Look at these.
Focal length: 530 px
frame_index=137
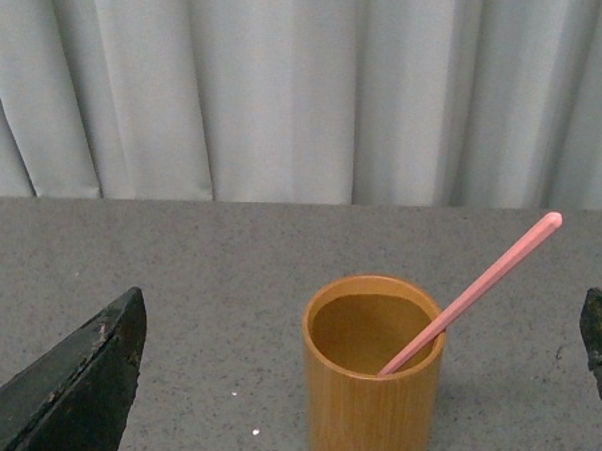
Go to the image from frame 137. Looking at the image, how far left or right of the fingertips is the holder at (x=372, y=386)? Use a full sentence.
In the left-right direction, the holder at (x=372, y=386) is displaced from the claw by 24 mm right.
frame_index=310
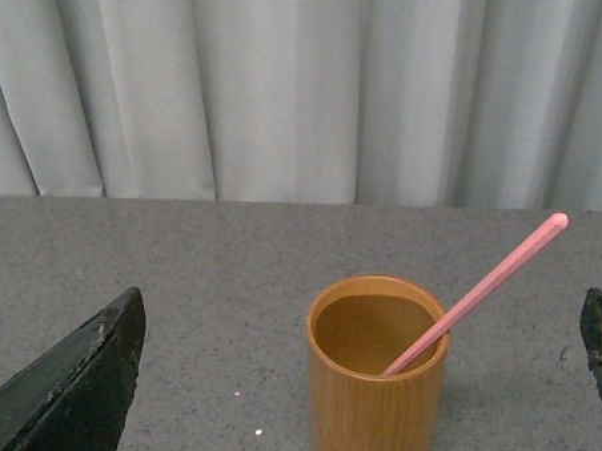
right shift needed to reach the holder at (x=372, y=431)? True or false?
True
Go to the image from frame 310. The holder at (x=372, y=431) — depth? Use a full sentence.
As far as I can tell, the holder at (x=372, y=431) is 295 mm from the camera.
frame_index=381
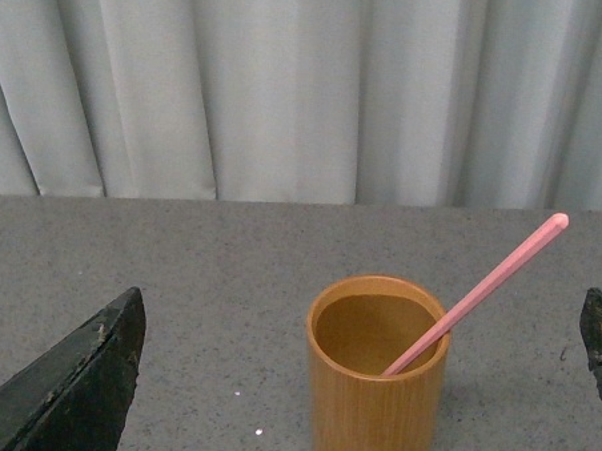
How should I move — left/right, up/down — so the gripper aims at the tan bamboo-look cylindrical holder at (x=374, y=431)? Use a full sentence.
The gripper is lined up with the tan bamboo-look cylindrical holder at (x=374, y=431) once it moves 28 mm right and 198 mm down.
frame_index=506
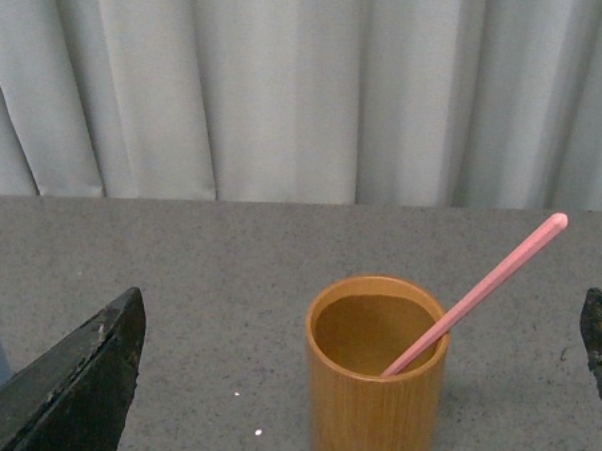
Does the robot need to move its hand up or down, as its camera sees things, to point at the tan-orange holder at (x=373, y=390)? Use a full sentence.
For the fingers to point right at the tan-orange holder at (x=373, y=390), the wrist-cam view says move down.
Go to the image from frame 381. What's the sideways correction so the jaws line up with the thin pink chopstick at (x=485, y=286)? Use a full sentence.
Compared with the fingertips, the thin pink chopstick at (x=485, y=286) sits off to the side by 80 mm right.
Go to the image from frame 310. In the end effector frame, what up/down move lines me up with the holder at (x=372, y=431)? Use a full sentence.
In the wrist view, the vertical jog that puts the tool tip in line with the holder at (x=372, y=431) is 198 mm down.
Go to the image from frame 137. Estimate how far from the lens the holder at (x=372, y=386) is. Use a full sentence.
The z-distance from the camera to the holder at (x=372, y=386) is 277 mm.
